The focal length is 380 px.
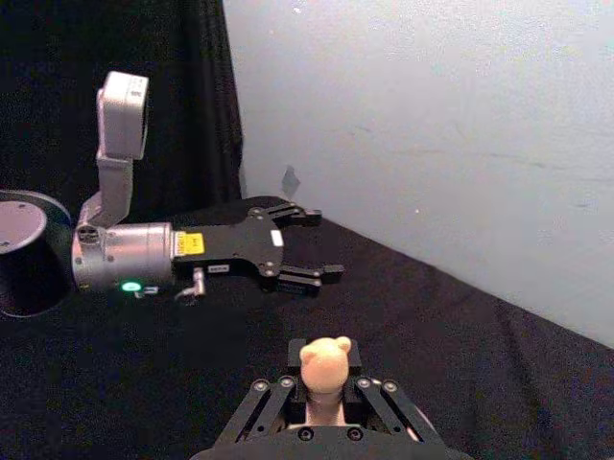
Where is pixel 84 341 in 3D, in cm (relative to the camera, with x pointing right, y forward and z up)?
(-24.5, 41.8, -12.4)

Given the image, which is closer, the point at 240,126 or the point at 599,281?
the point at 599,281

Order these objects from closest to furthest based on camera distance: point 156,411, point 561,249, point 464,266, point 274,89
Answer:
point 156,411
point 561,249
point 464,266
point 274,89

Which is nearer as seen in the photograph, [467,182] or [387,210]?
[467,182]

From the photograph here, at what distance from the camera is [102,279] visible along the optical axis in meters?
0.301

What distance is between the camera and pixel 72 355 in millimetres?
398

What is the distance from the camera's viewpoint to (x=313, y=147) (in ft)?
2.380

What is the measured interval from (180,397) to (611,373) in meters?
0.411

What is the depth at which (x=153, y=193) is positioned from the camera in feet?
3.030

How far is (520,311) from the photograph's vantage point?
1.481 feet

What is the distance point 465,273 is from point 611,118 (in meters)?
0.247

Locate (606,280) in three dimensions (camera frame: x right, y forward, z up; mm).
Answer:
(314, 388, -52)

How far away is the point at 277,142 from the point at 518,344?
0.597 m

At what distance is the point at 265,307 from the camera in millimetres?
479

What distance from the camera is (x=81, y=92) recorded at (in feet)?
2.533

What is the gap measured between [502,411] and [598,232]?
8.27 inches

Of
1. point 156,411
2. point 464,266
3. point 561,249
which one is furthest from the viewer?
point 464,266

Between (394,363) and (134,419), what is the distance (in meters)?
0.248

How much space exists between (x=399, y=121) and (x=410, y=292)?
0.808 feet

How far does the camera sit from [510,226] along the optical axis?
0.455 metres

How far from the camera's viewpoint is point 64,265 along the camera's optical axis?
11.58 inches

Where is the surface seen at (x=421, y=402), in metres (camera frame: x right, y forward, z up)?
(0.106, 0.339, -0.156)
